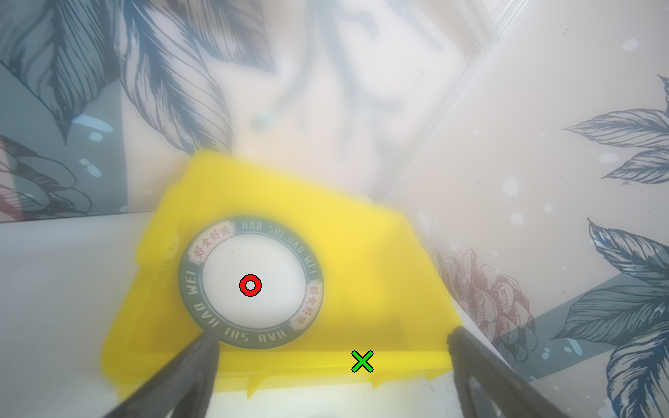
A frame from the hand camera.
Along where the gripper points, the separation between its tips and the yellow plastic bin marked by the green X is 6.8 centimetres.
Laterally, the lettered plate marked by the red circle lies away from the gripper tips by 10.2 centimetres to the left.
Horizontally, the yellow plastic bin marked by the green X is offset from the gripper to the right.
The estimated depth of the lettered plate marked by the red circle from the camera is 29.7 centimetres.
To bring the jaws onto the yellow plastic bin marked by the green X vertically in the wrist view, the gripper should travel 12.6 centimetres down.
